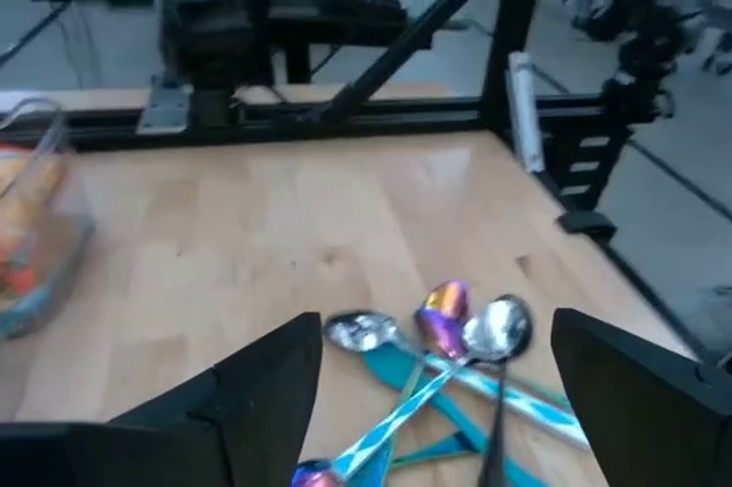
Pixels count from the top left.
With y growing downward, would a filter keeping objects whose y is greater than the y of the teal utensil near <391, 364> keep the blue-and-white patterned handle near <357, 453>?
yes
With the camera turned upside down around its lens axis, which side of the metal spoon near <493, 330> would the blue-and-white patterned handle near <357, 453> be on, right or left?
right
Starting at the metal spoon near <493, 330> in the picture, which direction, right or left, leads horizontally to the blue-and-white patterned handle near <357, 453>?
left
